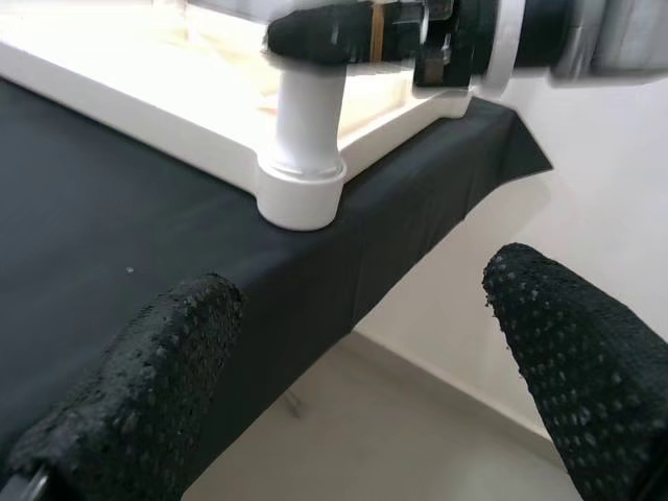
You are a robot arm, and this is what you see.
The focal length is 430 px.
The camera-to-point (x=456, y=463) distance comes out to 0.83 m.
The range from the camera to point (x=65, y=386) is 0.15 m.
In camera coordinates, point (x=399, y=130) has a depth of 0.35 m.
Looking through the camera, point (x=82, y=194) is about 0.23 m away.
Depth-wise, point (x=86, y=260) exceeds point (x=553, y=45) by 0.03 m.
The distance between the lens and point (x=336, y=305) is 0.28 m.
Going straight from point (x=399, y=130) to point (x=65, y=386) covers 0.29 m.
